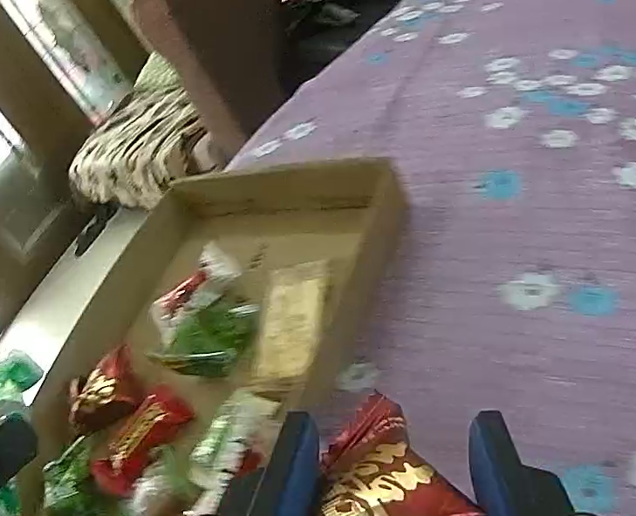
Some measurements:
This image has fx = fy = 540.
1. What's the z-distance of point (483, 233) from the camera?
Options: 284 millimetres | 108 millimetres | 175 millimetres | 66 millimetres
284 millimetres
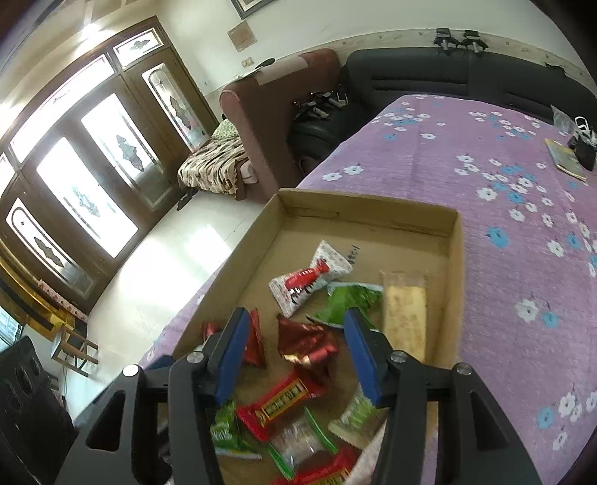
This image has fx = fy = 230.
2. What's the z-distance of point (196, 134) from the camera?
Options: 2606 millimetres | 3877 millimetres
2606 millimetres
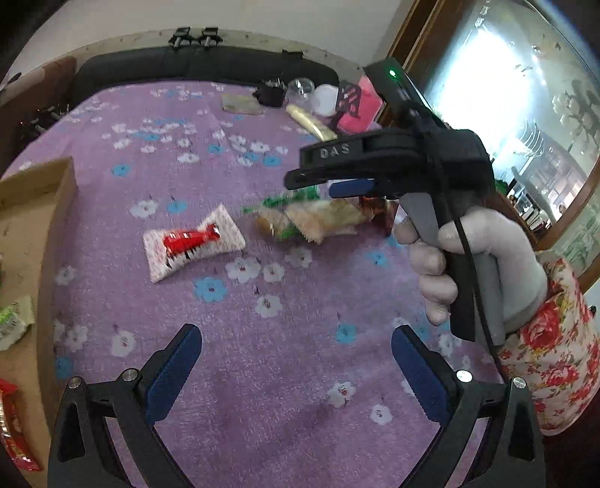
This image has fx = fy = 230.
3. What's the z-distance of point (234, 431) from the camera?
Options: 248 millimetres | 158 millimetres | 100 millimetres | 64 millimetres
100 millimetres
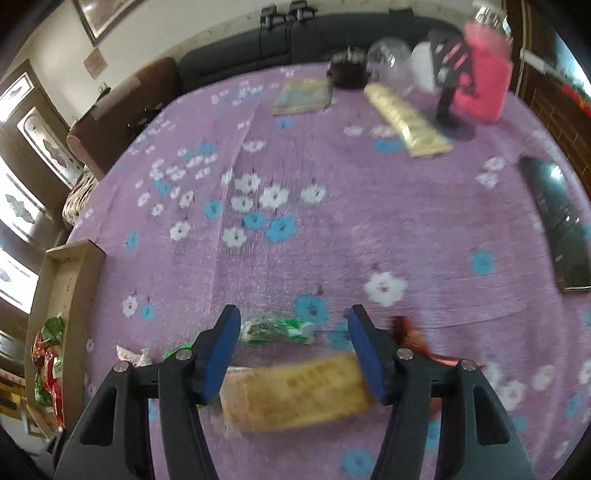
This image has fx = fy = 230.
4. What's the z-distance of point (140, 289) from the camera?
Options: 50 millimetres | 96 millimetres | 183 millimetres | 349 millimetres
183 millimetres
